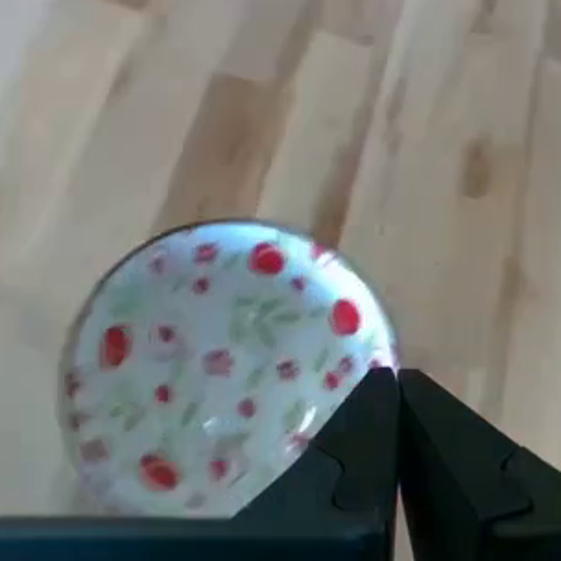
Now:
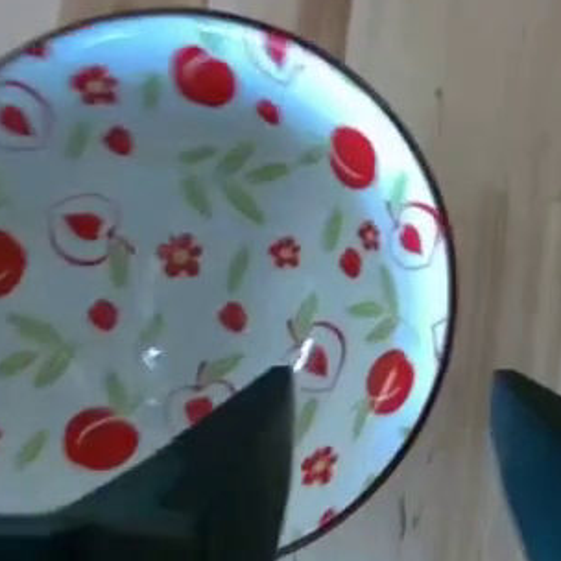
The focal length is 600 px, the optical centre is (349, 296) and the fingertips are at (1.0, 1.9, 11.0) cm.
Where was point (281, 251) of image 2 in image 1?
[285, 368]
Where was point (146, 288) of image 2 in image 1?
[193, 380]
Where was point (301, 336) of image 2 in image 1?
[291, 426]
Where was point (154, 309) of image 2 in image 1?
[195, 394]
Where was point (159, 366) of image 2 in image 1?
[193, 433]
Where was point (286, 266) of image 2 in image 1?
[287, 378]
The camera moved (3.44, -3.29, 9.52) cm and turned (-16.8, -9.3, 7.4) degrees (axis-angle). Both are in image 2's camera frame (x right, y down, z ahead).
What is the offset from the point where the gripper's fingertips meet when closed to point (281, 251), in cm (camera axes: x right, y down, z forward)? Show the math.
Match in image 1: (285, 368)
Lens distortion: small
Without the rotation = (285, 368) rotated by (16.8, 9.3, -7.4) degrees = (381, 192)
Disparity in x = 381 − 281 = 100 px
Pixels from centre = 381 − 349 = 32 px
Depth = (focal length × move right − pixels from centre × move ahead) ÷ disparity = (600 × 3.44 − 32 × 9.52) ÷ 100 = (2064 − 304.64) ÷ 100 = 1759.36 ÷ 100 = 17.6 cm
Right of the camera = (x − centre x) × depth ÷ focal length = (281 − 349) × 17.6 ÷ 600 = -2.0 cm
Down from the camera = (y − centre y) × depth ÷ focal length = (251 − 296) × 17.6 ÷ 600 = -1.3 cm
From the fingertips = (right, down, depth) − fingertips = (-2.0, -1.3, 17.6) − (1.0, 1.9, 11.0) = (-3.0, -3.2, 6.6) cm
Between the fingers? no
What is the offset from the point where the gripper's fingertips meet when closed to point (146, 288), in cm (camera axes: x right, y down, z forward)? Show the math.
Match in image 1: (193, 380)
Lens distortion: small
Without the rotation = (193, 380) rotated by (16.8, 9.3, -7.4) degrees = (295, 216)
Disparity in x = 295 − 146 = 149 px
Pixels from centre = 295 − 349 = -54 px
Depth = (focal length × move right − pixels from centre × move ahead) ÷ disparity = (600 × 3.44 − (-54) × 9.52) ÷ 149 = (2064 − (-514.08)) ÷ 149 = 2578.08 ÷ 149 = 17.3 cm
Right of the camera = (x − centre x) × depth ÷ focal length = (146 − 349) × 17.3 ÷ 600 = -5.9 cm
Down from the camera = (y − centre y) × depth ÷ focal length = (288 − 296) × 17.3 ÷ 600 = -0.2 cm
From the fingertips = (right, down, depth) − fingertips = (-5.9, -0.2, 17.3) − (1.0, 1.9, 11.0) = (-6.9, -2.1, 6.3) cm
Between the fingers? no
